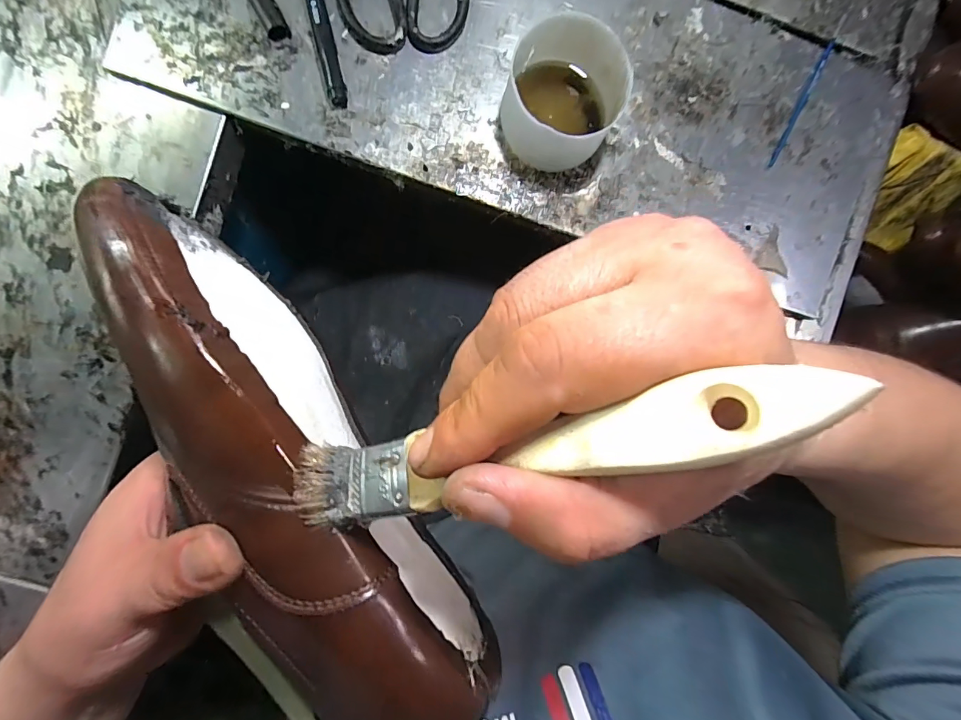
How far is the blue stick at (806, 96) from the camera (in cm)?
38.4
